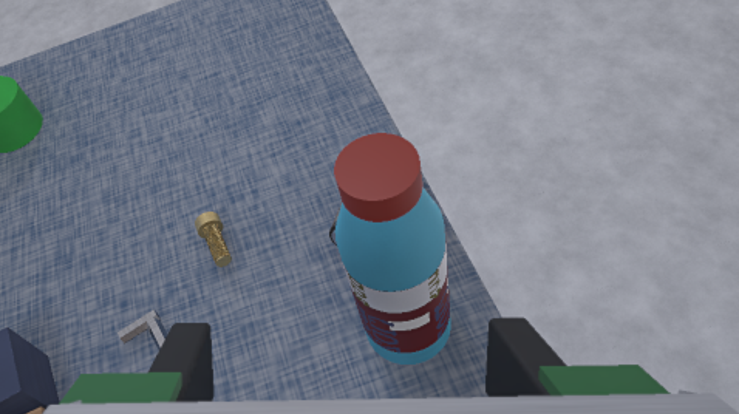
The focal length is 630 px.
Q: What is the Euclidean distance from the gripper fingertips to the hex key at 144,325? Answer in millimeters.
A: 214 millimeters, roughly.
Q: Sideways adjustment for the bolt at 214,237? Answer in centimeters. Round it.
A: Something like 6 centimeters to the left.
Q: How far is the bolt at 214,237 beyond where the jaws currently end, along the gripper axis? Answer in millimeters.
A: Looks like 204 millimeters.
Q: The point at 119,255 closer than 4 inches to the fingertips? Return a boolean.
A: false
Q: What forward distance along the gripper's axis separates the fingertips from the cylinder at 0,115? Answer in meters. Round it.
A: Approx. 0.29 meters.
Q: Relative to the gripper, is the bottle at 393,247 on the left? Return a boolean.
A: false
